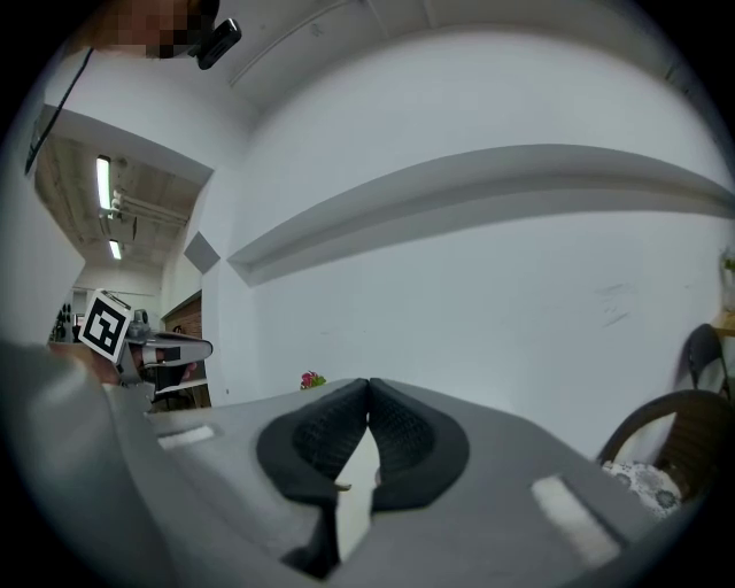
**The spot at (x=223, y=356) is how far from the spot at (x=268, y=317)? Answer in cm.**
34.1 cm

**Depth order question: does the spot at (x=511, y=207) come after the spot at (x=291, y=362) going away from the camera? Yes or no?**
no

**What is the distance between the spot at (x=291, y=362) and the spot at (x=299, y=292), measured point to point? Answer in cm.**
33.9 cm

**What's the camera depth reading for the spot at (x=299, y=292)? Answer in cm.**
76.2 cm

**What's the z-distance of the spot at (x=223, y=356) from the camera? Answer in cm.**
74.3 cm

